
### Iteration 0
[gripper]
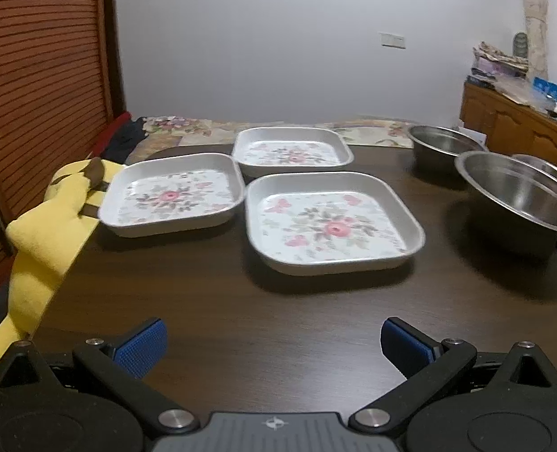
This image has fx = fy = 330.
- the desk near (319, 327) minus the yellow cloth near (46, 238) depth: -19.0 centimetres
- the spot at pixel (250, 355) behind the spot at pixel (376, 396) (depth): 2.6 centimetres
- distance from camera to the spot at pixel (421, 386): 6.9 centimetres
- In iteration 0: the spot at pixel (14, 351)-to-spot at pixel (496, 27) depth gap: 168.2 centimetres

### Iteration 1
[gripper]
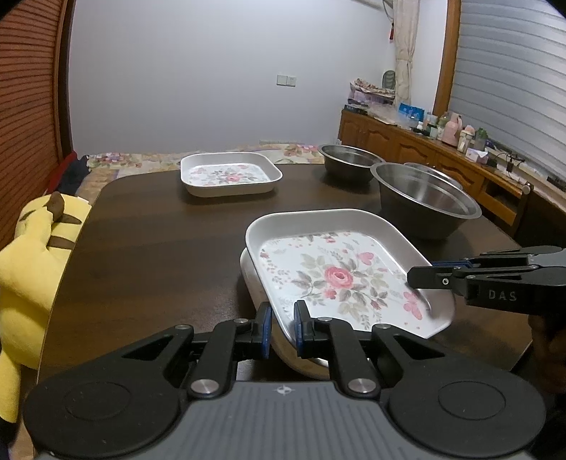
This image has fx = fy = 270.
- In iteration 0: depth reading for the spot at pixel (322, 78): 210.4 centimetres

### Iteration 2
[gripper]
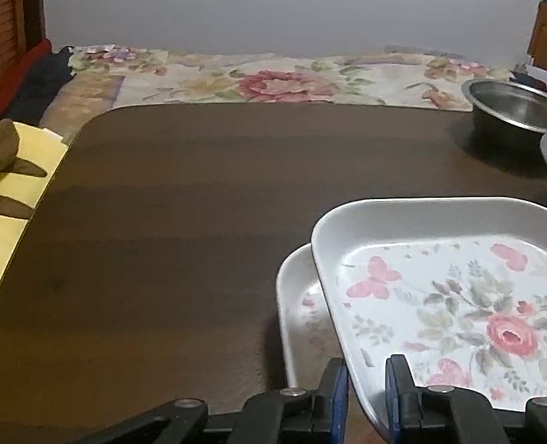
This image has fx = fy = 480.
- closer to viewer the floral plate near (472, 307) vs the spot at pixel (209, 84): The floral plate near (472, 307)

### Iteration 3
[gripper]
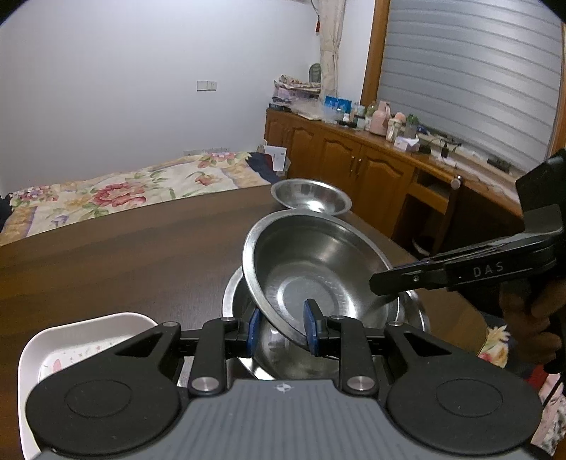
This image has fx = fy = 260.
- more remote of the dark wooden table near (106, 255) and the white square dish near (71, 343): The dark wooden table
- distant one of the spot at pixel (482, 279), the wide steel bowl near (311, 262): The wide steel bowl near (311, 262)
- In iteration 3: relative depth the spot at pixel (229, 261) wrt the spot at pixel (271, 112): -183.6 centimetres
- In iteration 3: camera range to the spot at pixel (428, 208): 142.4 centimetres
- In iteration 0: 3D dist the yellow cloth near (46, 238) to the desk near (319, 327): 41.7 centimetres
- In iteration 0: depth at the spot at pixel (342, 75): 208.8 centimetres
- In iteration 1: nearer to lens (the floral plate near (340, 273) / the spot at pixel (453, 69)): The floral plate near (340, 273)
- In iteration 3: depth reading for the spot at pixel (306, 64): 211.8 centimetres
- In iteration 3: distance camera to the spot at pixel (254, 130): 229.0 centimetres
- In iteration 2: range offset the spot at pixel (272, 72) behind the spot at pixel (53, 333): 113.4 centimetres
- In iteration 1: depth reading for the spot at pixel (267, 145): 158.0 centimetres
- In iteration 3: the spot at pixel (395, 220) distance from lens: 138.1 centimetres
